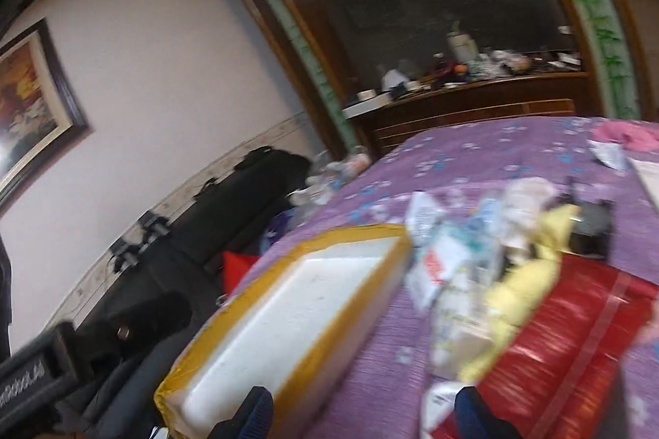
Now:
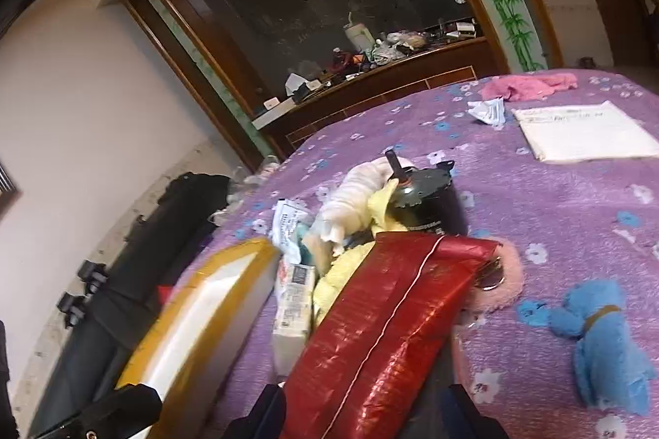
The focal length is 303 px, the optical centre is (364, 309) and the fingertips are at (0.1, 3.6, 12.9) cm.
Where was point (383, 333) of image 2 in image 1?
[583, 351]
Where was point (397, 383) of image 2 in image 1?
[602, 399]
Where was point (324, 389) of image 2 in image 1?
[526, 395]
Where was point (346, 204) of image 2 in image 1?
[531, 216]
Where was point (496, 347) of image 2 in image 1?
[642, 379]
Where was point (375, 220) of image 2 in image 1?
[542, 238]
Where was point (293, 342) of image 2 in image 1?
[477, 343]
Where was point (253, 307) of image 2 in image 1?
[386, 296]
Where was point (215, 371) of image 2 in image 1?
[341, 357]
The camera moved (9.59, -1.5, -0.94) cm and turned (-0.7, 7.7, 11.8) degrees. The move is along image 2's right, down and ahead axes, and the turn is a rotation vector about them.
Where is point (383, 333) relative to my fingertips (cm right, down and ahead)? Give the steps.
Same point in image 1: (583, 351)
Lens distortion: too large to triangulate
Depth: about 15.5 cm
Right of the camera = (x - centre x) * depth / focal length = (383 - 364) * 15.5 / 303 = 1.0 cm
Down from the camera = (y - centre y) * depth / focal length = (333 - 309) * 15.5 / 303 = 1.2 cm
Offset = (right, down, depth) - fingertips = (1.0, 1.2, 15.5) - (0.1, 3.6, 12.9) = (0.9, -2.4, 2.6) cm
Between the fingers? no
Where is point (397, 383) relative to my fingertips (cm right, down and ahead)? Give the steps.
Same point in image 1: (602, 399)
Lens distortion: too large to triangulate
Depth: about 14.1 cm
Right of the camera = (x - centre x) * depth / focal length = (397 - 364) * 14.1 / 303 = 1.5 cm
Down from the camera = (y - centre y) * depth / focal length = (383 - 309) * 14.1 / 303 = 3.4 cm
Offset = (right, down, depth) - fingertips = (1.5, 3.4, 14.1) - (0.1, 3.6, 12.9) = (1.4, -0.2, 1.2) cm
Between the fingers? maybe
